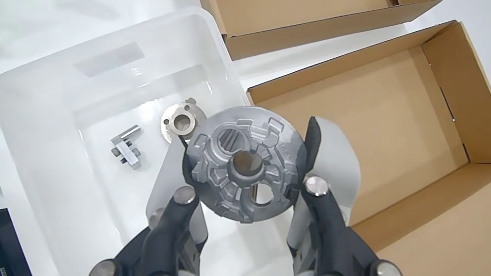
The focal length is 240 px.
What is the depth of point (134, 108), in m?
0.28
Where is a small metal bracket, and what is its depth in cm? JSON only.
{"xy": [126, 151], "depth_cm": 26.8}
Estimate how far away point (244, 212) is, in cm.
10.8
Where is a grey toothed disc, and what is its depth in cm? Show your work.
Pixel: (245, 170)
Endpoints: (236, 107), (261, 220)
Apparent span = sqrt((261 - 236)^2 + (220 - 107)^2) = 116 px
Actual span ≈ 5.3 cm
Distance from the camera = focal length * actual span / apparent span = 240 * 5.3 / 116 = 11.0 cm
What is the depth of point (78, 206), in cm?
25.8
